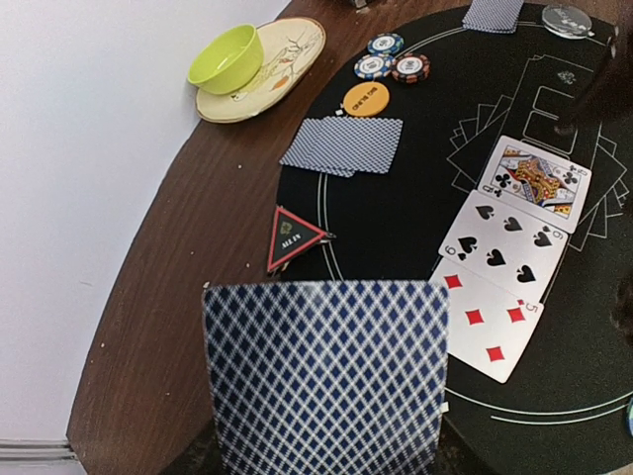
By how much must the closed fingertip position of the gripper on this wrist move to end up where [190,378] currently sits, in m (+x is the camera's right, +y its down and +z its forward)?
(-0.137, 0.079, 0.206)

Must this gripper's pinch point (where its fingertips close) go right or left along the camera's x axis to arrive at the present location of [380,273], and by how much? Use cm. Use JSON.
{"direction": "right", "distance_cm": 4.1}

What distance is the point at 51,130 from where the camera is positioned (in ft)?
0.917

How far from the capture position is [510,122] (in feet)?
0.818

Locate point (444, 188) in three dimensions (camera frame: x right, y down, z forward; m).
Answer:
(0.097, -0.048, 0.257)

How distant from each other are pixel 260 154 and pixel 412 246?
0.667 ft

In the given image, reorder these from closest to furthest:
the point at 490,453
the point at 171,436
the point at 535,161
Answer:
the point at 490,453 < the point at 535,161 < the point at 171,436

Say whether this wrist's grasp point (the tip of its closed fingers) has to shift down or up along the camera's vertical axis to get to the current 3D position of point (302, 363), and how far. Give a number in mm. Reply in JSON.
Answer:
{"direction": "up", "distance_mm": 27}

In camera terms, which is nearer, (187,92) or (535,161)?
(535,161)

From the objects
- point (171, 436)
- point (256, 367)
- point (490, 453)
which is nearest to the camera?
point (256, 367)

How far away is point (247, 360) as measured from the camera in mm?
71

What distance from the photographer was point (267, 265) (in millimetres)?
304

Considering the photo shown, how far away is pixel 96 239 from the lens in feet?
1.227

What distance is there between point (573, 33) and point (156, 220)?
21.85 inches

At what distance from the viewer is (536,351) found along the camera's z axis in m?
0.190

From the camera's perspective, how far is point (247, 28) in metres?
0.377

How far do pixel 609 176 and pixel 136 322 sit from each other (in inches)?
20.12

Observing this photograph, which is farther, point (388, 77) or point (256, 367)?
point (388, 77)

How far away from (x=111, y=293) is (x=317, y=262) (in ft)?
1.060

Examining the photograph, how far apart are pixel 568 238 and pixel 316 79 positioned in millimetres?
319

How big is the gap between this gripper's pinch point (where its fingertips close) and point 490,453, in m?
0.166

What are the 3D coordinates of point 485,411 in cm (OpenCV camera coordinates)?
(10.9, 11.2, 19.1)

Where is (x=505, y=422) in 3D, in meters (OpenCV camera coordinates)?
(0.123, 0.119, 0.182)

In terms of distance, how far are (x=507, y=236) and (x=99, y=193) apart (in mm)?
454

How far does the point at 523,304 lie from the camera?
7.98 inches

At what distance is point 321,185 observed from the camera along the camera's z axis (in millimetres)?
305

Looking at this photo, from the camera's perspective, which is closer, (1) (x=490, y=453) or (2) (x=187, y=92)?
(1) (x=490, y=453)
